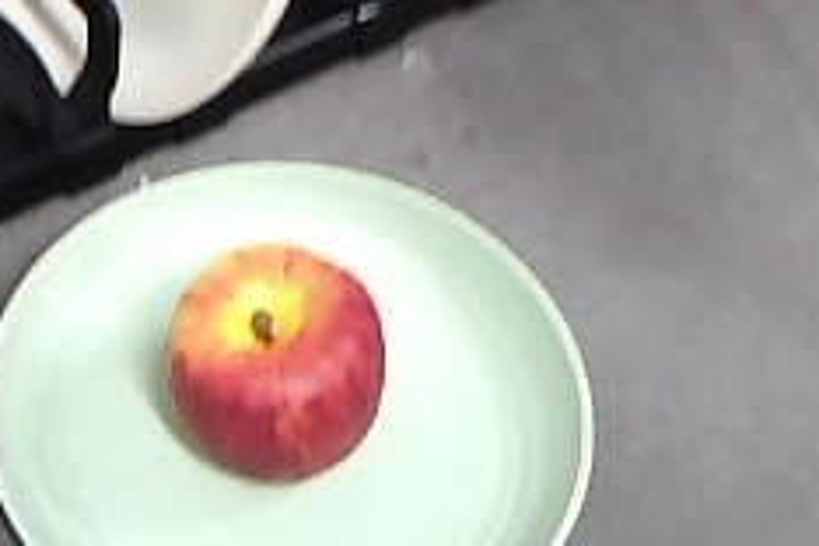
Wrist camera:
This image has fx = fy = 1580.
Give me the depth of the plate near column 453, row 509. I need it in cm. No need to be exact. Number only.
52
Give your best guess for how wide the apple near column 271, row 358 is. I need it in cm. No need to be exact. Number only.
7
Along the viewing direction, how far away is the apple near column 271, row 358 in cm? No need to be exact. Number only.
48
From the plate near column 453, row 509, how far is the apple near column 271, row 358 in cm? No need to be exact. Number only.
9
